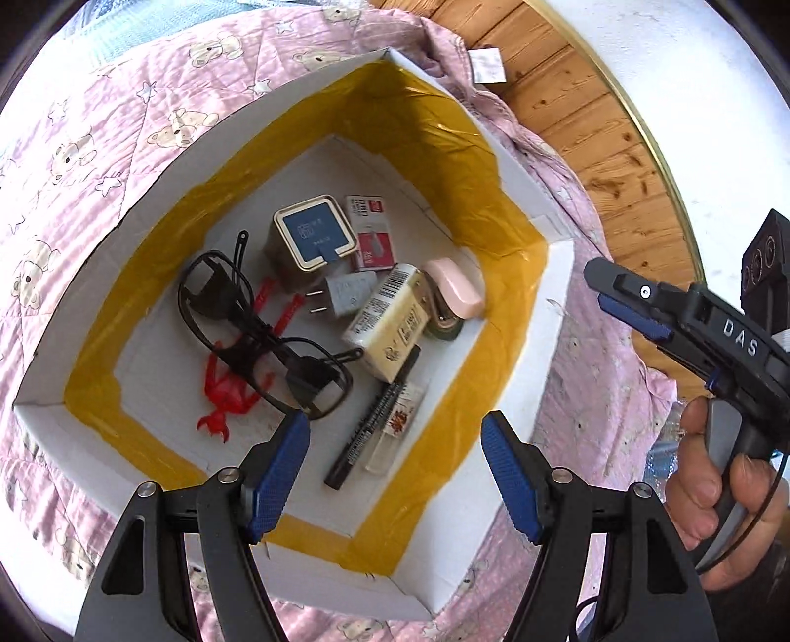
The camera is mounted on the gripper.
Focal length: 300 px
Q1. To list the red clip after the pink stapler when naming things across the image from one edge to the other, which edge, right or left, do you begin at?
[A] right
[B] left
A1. A

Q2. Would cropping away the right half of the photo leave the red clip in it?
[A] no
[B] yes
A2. B

